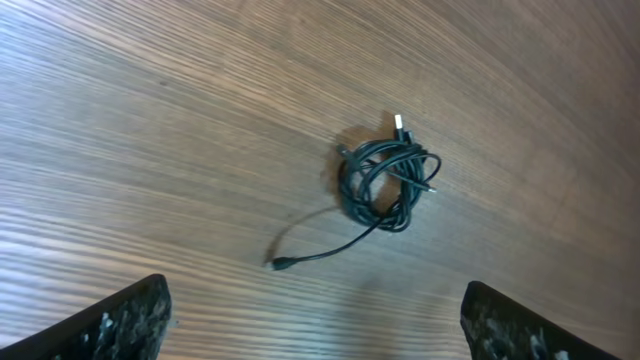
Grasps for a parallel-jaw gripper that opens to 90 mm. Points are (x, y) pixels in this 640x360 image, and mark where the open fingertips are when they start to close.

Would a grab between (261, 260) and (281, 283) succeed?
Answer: No

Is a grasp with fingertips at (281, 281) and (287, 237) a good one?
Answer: Yes

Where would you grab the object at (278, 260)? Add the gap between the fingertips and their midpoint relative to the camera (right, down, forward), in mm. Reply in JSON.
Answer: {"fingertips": [[274, 246], [296, 269]], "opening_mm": 33, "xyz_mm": [-31, 69, 290]}

